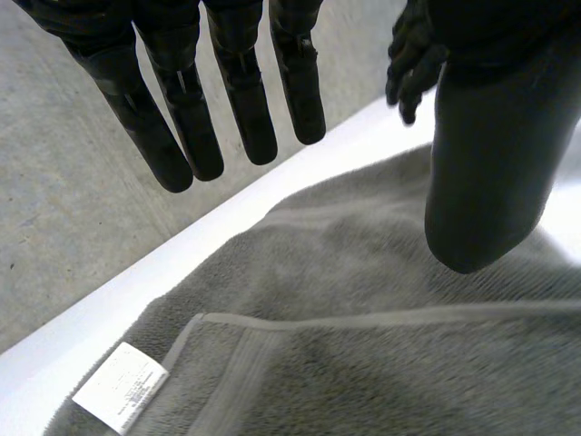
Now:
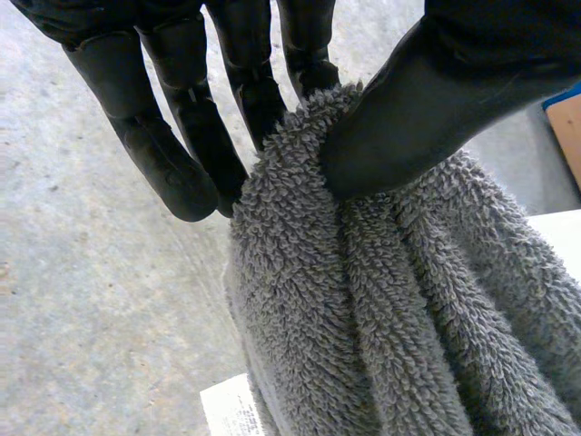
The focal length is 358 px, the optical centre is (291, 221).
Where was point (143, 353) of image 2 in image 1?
[10, 187]
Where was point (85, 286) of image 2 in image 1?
out of view
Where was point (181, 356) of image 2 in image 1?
[59, 194]
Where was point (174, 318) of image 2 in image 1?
[46, 152]
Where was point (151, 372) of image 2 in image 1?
[22, 208]
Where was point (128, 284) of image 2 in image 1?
out of view
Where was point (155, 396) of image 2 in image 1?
[30, 232]
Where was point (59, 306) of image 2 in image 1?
out of view
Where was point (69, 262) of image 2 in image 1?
out of view
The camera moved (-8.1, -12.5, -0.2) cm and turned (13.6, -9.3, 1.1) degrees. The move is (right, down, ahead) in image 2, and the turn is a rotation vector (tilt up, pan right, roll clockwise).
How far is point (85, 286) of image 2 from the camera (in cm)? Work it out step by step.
Same point in image 1: out of view, so can't triangulate
Depth ≈ 54.1 cm
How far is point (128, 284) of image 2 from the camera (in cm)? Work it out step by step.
Same point in image 1: out of view, so can't triangulate
Depth ≈ 56.8 cm
